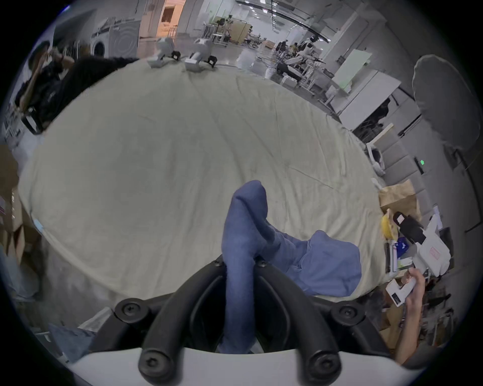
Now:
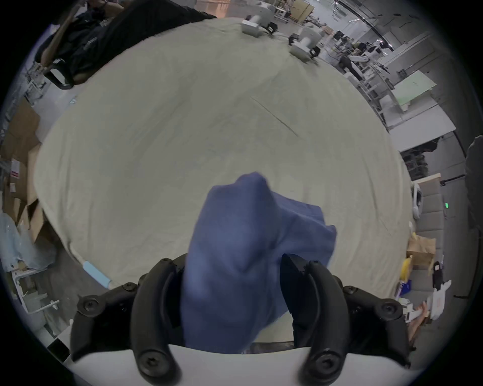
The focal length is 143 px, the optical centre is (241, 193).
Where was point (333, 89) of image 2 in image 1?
[231, 81]
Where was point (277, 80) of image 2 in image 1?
[162, 89]
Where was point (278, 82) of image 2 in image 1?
[162, 90]
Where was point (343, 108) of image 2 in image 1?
[238, 91]
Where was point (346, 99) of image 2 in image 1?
[248, 85]
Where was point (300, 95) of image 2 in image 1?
[181, 92]
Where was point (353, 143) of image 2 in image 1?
[244, 111]
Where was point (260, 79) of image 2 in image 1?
[147, 93]
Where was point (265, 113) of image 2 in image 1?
[139, 112]
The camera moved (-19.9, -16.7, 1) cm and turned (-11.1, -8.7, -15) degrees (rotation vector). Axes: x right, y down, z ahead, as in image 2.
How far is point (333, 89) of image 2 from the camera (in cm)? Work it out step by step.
Match in image 1: (231, 81)
Lens distortion: too large to triangulate
Depth: about 39.4 cm
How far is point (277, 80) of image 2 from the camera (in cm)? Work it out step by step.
Match in image 1: (162, 89)
Lens distortion: too large to triangulate
Depth: about 28.3 cm
